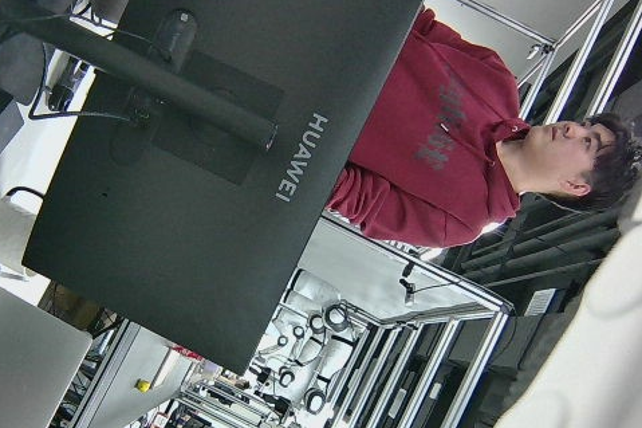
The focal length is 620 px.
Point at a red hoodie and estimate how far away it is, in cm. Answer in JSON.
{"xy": [422, 181], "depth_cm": 148.0}
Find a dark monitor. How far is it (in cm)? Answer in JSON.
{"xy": [178, 224], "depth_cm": 74.4}
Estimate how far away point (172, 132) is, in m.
0.74
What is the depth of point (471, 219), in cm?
154.7
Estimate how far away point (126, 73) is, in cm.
65.5
